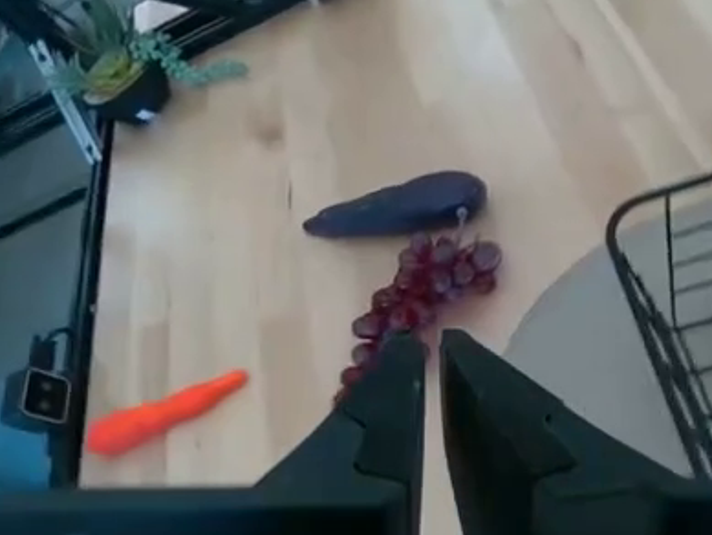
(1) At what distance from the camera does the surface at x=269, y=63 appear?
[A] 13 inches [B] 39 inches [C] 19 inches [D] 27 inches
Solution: D
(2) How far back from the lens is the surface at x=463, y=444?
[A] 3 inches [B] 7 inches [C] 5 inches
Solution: A
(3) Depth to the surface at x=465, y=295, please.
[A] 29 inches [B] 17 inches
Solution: B
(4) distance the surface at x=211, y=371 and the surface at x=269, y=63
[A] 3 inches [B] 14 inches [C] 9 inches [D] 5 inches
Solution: B
